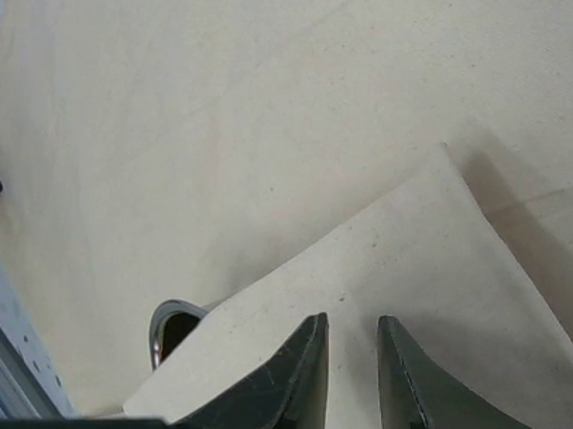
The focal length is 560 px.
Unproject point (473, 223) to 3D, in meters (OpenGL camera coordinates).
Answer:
(0.048, -0.002, -0.140)

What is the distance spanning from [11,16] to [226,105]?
0.20 metres

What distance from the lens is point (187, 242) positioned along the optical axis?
0.902 feet

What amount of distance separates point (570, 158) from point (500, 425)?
9.1 centimetres

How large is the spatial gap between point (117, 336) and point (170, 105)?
0.17 m

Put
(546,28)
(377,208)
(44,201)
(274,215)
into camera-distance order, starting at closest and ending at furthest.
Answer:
(546,28), (377,208), (274,215), (44,201)

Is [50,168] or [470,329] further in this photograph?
[50,168]

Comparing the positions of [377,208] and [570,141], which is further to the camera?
[377,208]

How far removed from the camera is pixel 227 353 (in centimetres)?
18.7

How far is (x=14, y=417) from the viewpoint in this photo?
1.823ft

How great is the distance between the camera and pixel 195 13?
233mm

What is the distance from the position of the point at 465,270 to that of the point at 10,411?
558 mm

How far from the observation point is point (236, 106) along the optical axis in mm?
227

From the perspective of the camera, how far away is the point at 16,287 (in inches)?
18.68

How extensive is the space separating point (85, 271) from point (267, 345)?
0.23 meters

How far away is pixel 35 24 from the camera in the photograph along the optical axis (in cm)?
34.0

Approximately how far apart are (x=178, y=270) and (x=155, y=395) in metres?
0.09

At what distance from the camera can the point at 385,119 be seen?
6.94 inches

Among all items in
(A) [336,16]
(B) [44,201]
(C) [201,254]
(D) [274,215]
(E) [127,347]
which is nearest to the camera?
(A) [336,16]

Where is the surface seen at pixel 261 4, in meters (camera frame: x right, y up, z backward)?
(-0.008, 0.074, -0.205)

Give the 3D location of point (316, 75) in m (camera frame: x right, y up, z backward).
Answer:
(0.011, 0.047, -0.194)

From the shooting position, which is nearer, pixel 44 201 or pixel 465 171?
pixel 465 171

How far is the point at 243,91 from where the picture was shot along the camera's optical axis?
22.2cm
